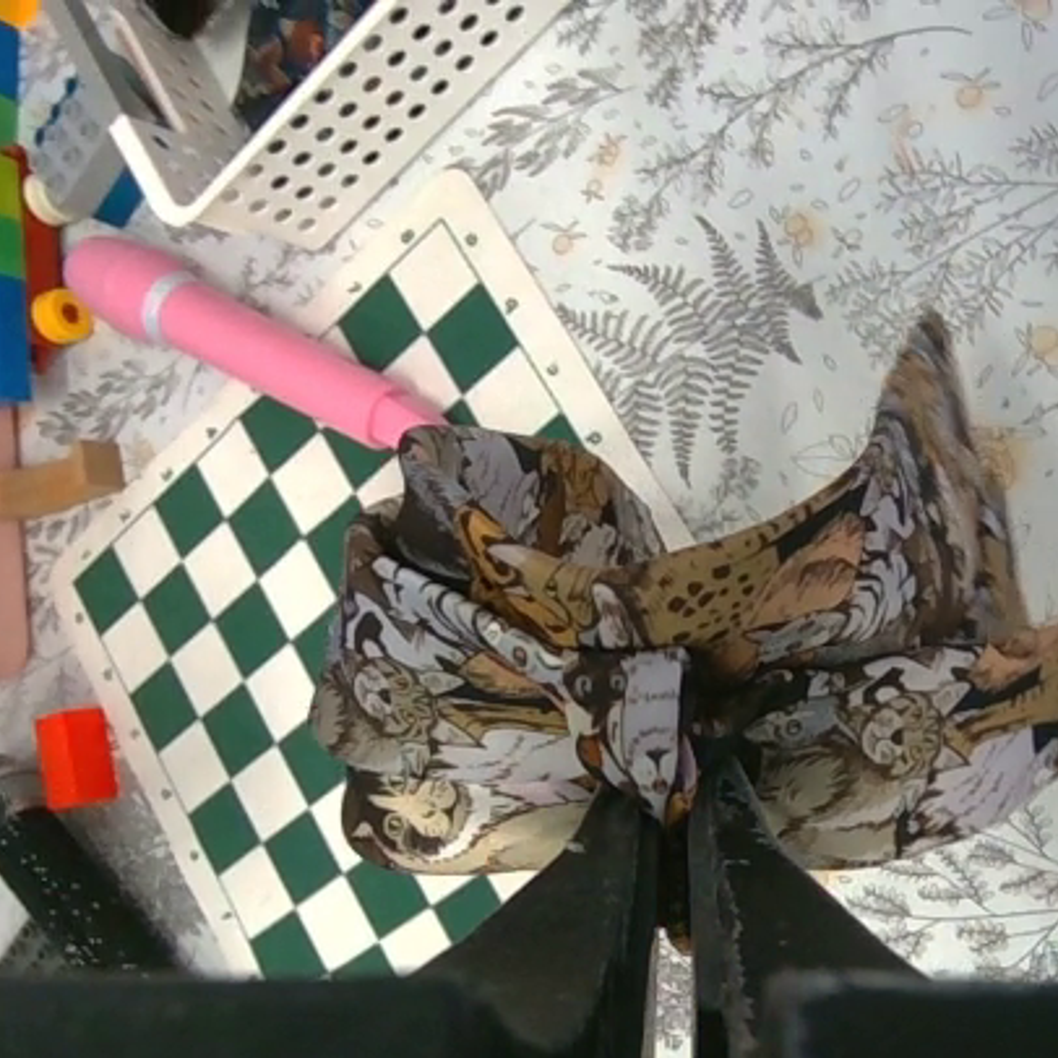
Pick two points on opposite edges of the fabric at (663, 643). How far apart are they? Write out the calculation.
Actual size ≈ 9.8 cm
Endpoints: (311, 722), (1013, 565)
Size in pixels = sqrt((1013 - 311)^2 + (722 - 565)^2) = 719 px
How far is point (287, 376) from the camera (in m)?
0.51
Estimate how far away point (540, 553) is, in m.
0.14
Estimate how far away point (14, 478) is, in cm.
60.9
